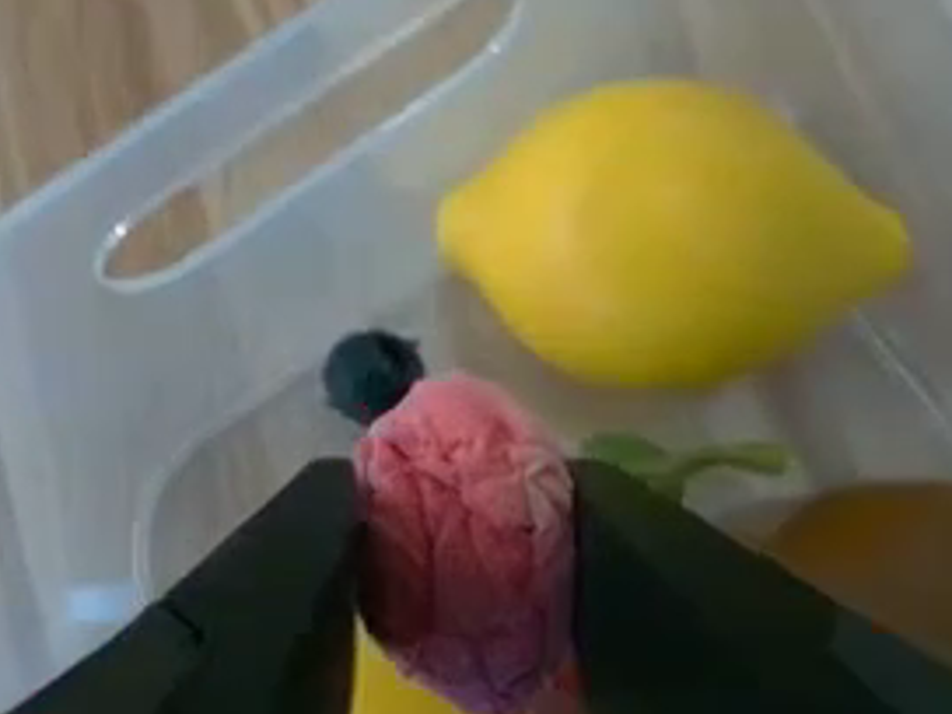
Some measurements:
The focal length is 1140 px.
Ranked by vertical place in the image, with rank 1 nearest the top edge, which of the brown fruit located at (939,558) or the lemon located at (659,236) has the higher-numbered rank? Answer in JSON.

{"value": "the brown fruit"}

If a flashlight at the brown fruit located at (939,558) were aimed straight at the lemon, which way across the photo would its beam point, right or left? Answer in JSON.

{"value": "left"}

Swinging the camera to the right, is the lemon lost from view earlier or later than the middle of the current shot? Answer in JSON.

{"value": "later"}

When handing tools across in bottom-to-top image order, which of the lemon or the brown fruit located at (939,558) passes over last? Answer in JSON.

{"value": "the lemon"}

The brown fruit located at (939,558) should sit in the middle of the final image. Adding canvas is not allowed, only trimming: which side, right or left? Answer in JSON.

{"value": "left"}

